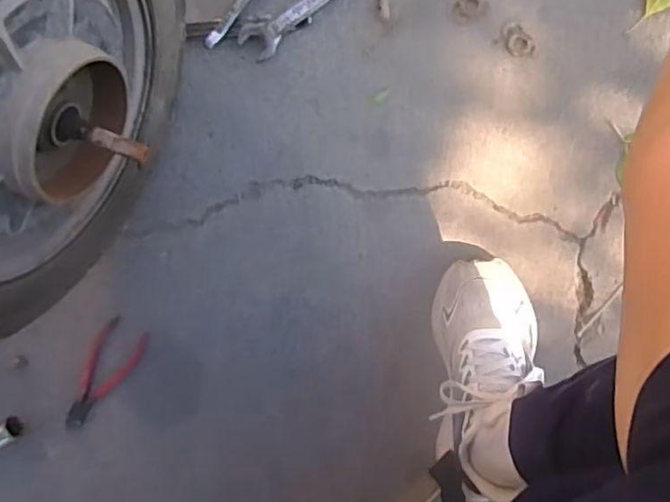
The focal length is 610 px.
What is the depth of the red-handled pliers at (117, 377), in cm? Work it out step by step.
Edge pixels: (143, 334), (80, 428)
Actual size across the view ~ 13.1 cm
Apparent size = sqrt((143 - 80)**2 + (428 - 334)**2) = 113 px
Depth = focal length * actual size / apparent size = 610 * 13.1 / 113 = 70.7 cm
